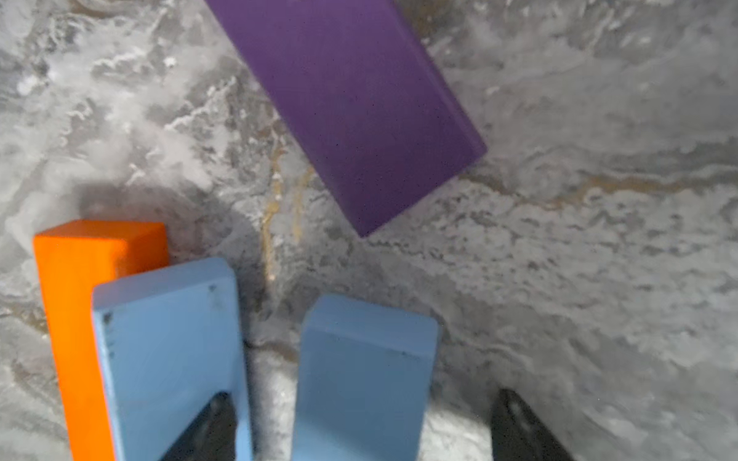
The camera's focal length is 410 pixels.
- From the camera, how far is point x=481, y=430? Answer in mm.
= 101
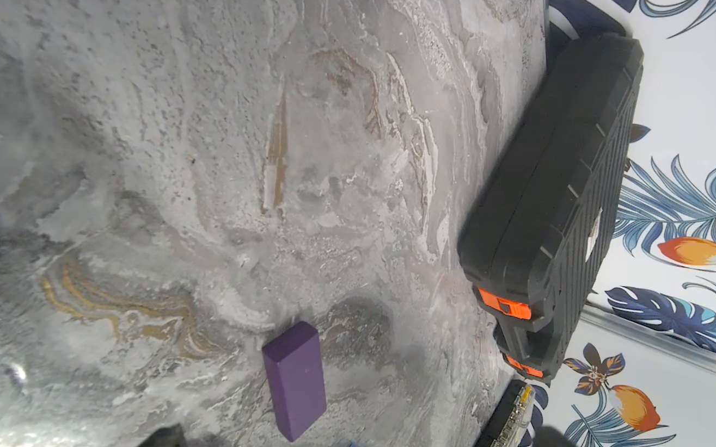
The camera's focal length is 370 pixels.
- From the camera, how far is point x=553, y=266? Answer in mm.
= 301
